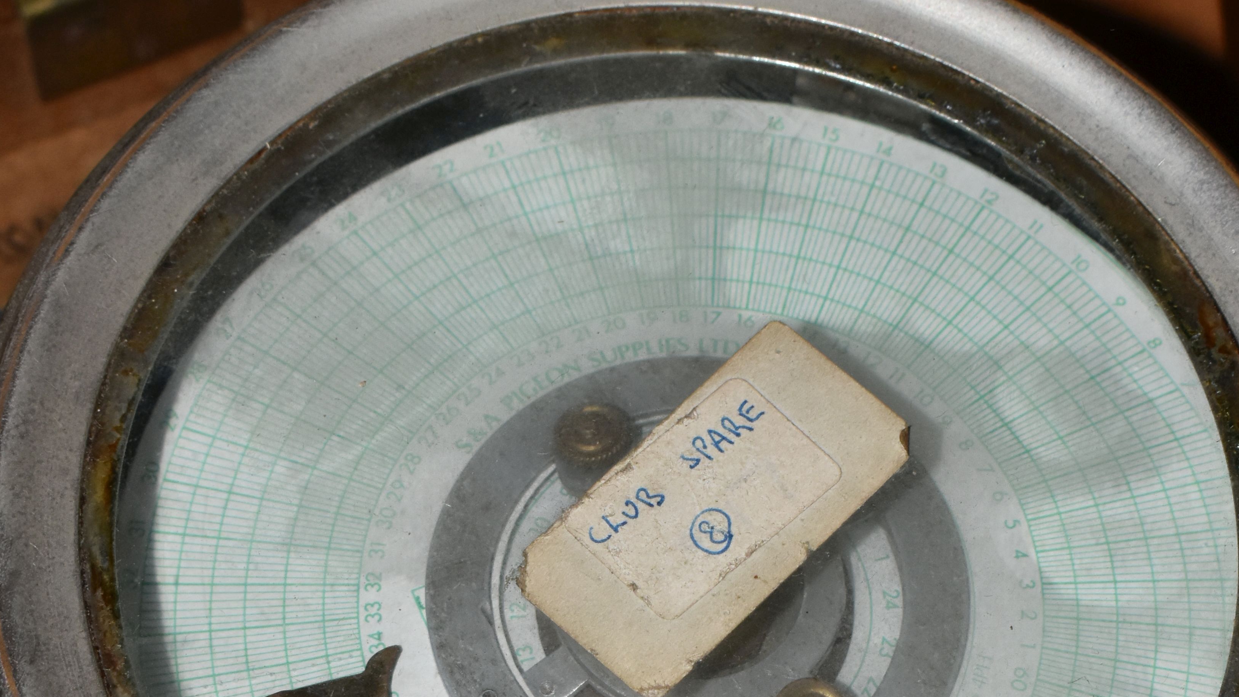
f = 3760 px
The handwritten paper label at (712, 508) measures 2 cm across.
